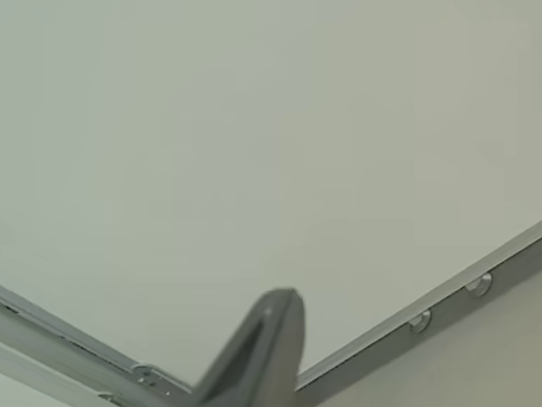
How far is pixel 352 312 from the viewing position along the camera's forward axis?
835 millimetres

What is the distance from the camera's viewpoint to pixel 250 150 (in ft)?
2.348

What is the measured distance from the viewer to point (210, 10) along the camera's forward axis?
633mm

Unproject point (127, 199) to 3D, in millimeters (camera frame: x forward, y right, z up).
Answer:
(775, -146, 3)

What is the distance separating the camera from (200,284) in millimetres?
840

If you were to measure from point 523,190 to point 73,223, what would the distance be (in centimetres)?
49.1

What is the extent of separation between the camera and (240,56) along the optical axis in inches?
25.76

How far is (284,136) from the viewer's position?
69.9cm

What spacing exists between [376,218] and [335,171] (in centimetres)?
7.4

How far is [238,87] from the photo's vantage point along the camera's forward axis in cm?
67.4

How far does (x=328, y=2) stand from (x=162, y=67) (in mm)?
168

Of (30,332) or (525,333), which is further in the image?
(30,332)

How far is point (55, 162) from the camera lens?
0.759 m

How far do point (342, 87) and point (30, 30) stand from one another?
0.919 feet

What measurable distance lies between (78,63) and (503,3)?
38.9 centimetres

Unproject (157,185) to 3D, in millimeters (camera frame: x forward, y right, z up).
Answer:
(760, -114, 17)

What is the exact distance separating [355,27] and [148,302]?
1.424 ft

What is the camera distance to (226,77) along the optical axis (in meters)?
0.671

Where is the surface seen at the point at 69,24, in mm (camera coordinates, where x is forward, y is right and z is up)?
(662, -172, 156)
